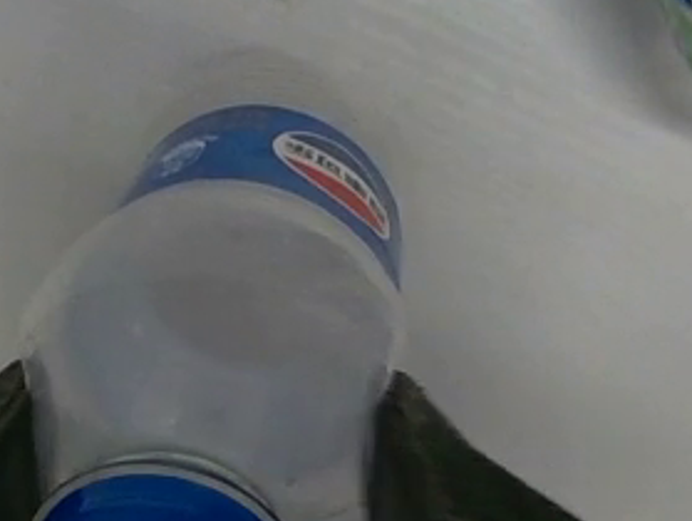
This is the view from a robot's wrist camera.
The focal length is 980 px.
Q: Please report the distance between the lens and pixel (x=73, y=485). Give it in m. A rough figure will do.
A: 0.11 m
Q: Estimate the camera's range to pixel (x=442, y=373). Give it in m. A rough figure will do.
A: 0.26 m
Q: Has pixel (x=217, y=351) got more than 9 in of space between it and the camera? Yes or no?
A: no
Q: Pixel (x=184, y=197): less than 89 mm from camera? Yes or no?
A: no
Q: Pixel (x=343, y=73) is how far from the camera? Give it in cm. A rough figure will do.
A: 23 cm
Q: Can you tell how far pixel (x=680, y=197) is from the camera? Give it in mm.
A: 238 mm
